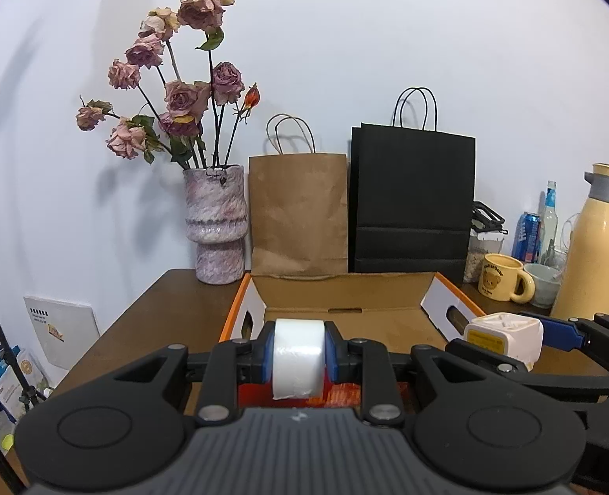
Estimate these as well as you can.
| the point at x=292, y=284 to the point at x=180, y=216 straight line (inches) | 14.5 |
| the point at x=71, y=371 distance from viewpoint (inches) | 11.3 |
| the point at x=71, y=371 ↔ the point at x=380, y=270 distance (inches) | 22.9 |
